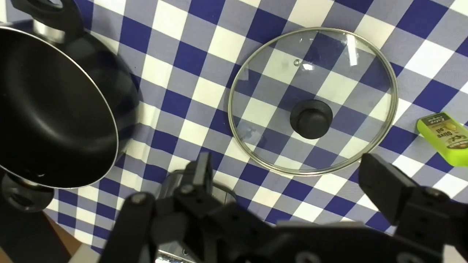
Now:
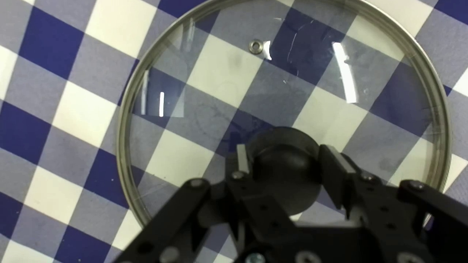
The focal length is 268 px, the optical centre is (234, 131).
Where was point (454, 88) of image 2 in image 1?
[405, 67]
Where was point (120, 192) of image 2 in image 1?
[228, 128]
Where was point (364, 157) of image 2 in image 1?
[356, 104]
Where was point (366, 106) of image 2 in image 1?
[357, 79]
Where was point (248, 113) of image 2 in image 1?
[294, 87]
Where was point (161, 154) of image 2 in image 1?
[249, 110]
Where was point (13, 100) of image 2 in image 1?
[171, 88]
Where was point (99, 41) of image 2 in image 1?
[215, 56]
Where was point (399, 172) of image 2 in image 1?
[376, 108]
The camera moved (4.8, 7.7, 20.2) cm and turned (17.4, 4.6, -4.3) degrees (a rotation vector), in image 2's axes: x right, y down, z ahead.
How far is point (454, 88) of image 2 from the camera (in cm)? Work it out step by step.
Match in image 1: (405, 67)
Lens distortion: small
Without the rotation = (405, 67) rotated by (-17.4, -4.6, 4.3) degrees = (374, 162)
Parallax in x = 374 − 454 = -80 px
Pixels from centre = 374 − 234 = 140 px
Depth = (focal length × move right − pixels from centre × move ahead) ÷ parallax = (268 × 4.8 − 140 × 20.2) ÷ (-80) = (1286.4 − 2828) ÷ (-80) = -1541.6 ÷ (-80) = 19.3 cm
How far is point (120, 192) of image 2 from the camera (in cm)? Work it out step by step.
Match in image 1: (228, 128)
Lens distortion: small
Without the rotation = (228, 128) rotated by (-17.4, -4.6, 4.3) degrees = (203, 211)
Parallax in x = 203 − 120 = 83 px
Pixels from centre = 203 − 234 = -31 px
Depth = (focal length × move right − pixels from centre × move ahead) ÷ parallax = (268 × 4.8 − (-31) × 20.2) ÷ 83 = (1286.4 − (-626.2)) ÷ 83 = 1912.6 ÷ 83 = 23.0 cm
